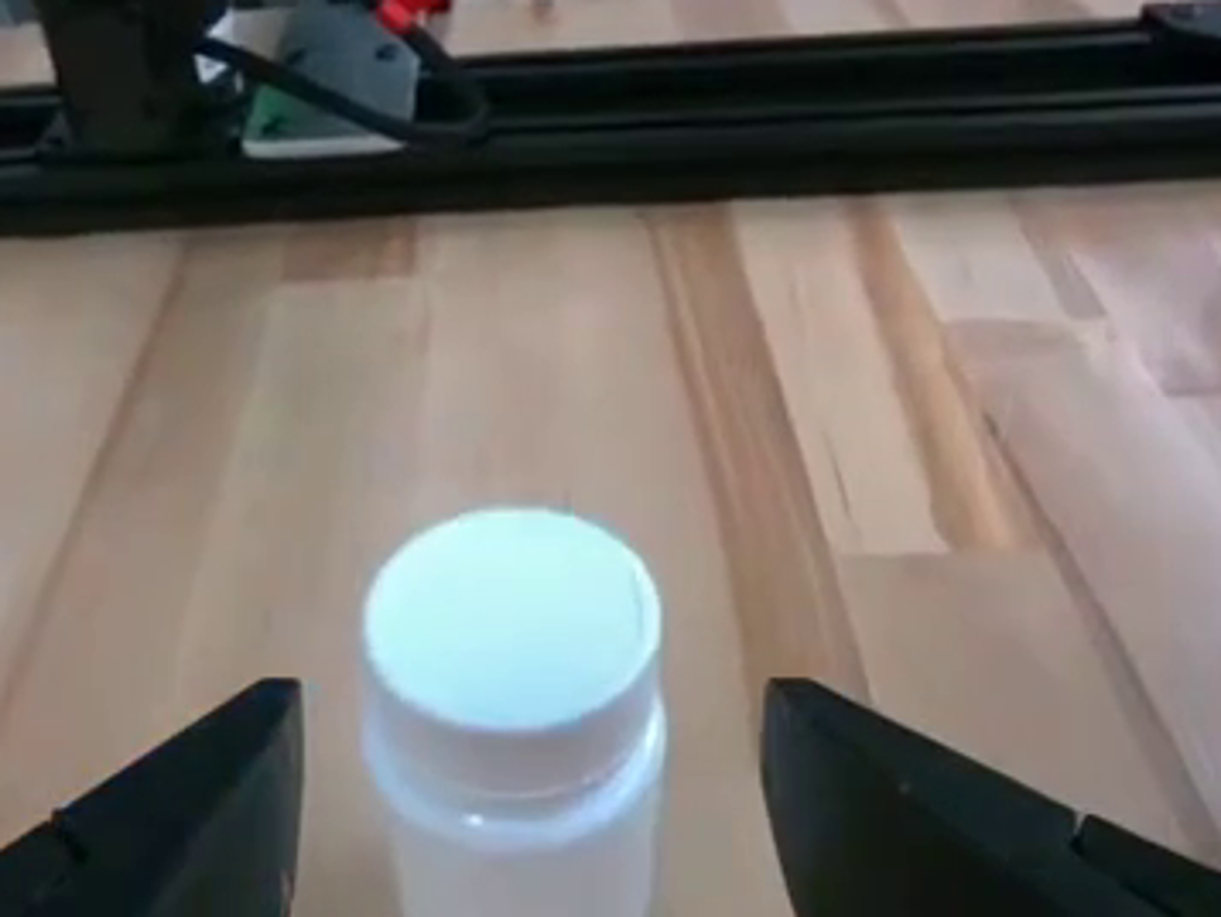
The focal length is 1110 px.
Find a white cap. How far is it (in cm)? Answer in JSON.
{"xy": [514, 617], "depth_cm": 13.2}
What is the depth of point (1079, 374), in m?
0.270
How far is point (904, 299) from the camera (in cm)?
29.8
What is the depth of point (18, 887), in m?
0.065
